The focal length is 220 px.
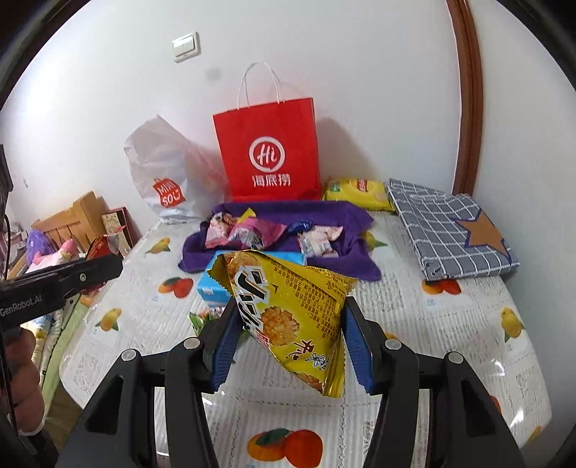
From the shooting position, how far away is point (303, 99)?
377 millimetres

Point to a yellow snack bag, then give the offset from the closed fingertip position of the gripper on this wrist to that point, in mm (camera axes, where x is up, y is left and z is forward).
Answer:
(292, 317), offset (4, 1, -35)

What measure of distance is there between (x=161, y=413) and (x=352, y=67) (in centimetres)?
79.1

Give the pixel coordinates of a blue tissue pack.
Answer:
(212,284)

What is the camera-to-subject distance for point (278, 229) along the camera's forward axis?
1.495 ft

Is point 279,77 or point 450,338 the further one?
point 279,77

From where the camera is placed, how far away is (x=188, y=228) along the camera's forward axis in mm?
558

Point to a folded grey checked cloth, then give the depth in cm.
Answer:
[454,233], 39.3 cm

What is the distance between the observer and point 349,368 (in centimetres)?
23.9

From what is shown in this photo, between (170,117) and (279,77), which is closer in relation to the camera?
(279,77)

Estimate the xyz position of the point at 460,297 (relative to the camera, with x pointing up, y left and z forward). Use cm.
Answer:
(-8.9, -28.4, 28.7)

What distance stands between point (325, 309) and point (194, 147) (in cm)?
56.4

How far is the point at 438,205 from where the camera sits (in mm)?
488

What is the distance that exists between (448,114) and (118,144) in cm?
111.5

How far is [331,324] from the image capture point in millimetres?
100

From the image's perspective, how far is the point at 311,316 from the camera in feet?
0.316

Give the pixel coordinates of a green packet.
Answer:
[202, 320]

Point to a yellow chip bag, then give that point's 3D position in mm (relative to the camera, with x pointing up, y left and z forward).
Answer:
(356, 192), at (130, -160, 526)

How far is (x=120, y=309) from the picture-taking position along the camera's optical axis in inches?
13.35

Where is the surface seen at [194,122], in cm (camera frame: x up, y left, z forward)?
(36.3, 29.1, 54.2)

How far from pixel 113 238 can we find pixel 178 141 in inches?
17.10

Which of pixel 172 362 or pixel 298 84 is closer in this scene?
pixel 172 362
